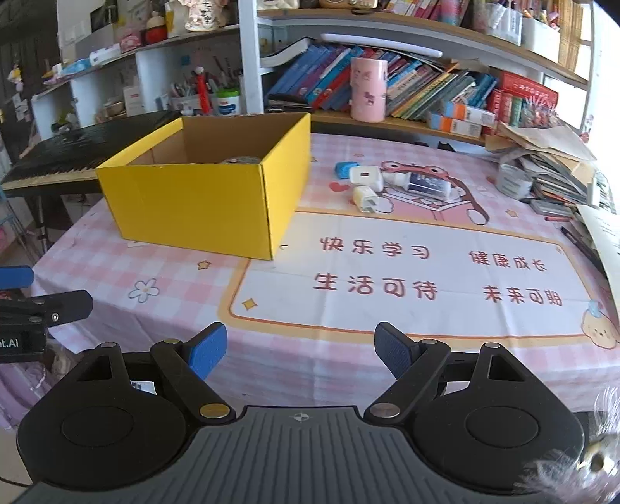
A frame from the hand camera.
How far does the camera sit from the yellow box at (202, 202)? Report lengths in inches. 11.3
For point (273, 160) and point (457, 219), whose distance to the camera is larger? point (457, 219)
Give the depth of point (458, 326) relative to the camera. Report lengths in inches. 9.9
